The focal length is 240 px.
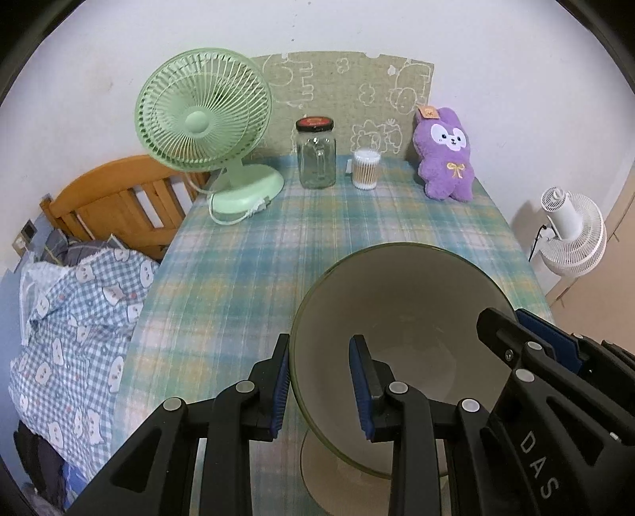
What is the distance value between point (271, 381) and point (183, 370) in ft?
0.863

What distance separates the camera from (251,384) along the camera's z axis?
2.94 inches

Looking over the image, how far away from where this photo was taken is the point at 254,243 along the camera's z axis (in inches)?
15.58

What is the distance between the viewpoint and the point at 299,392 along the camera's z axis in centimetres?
9.3

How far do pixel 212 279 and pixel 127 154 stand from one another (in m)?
0.553

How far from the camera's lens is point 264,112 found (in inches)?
11.76

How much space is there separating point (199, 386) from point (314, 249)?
0.261 metres

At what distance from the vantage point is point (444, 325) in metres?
0.139

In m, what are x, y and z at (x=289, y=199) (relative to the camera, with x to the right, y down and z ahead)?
(-0.060, -0.152, 0.464)

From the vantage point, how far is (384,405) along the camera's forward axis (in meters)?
0.071

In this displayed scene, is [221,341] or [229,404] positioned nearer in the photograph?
[229,404]

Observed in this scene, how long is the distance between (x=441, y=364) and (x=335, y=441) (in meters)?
0.093

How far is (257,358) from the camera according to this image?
0.281 m

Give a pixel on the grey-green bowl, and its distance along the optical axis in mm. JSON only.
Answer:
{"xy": [401, 314], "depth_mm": 144}

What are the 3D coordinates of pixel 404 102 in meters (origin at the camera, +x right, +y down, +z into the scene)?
(0.190, -0.392, 0.422)

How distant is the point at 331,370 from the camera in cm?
12.0

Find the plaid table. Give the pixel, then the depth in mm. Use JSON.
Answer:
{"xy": [318, 238], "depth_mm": 396}

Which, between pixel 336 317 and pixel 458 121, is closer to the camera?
pixel 336 317

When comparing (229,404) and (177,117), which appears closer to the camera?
(229,404)
